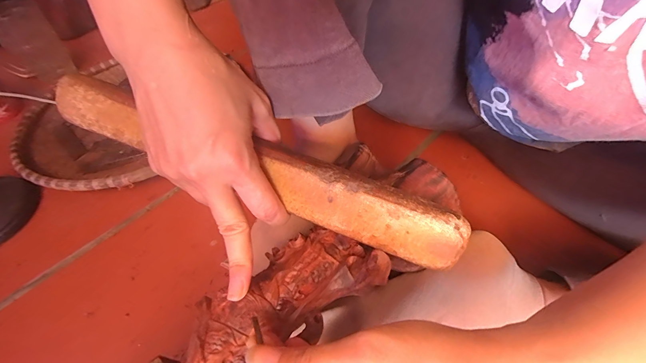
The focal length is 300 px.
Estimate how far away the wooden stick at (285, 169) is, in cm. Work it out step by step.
Edges: (55, 88), (464, 250)
Physical span ≈ 31.2 cm
Span in pixels = √((464 - 55)² + (250 - 88)²) = 440 px
Distance = focal length · physical span / span in pixels = 300 · 31.2 / 440 = 21.3 cm
